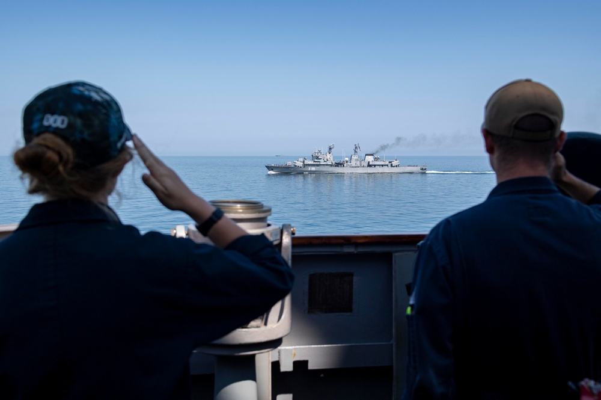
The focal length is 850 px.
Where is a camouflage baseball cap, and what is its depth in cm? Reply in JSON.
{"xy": [78, 120], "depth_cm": 161.4}
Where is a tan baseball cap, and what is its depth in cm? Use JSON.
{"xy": [521, 107], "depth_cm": 199.7}
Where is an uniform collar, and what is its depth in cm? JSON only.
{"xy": [67, 213], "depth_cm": 163.3}
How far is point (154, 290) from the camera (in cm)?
161.9
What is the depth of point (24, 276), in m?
1.598
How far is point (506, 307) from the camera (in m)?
1.961
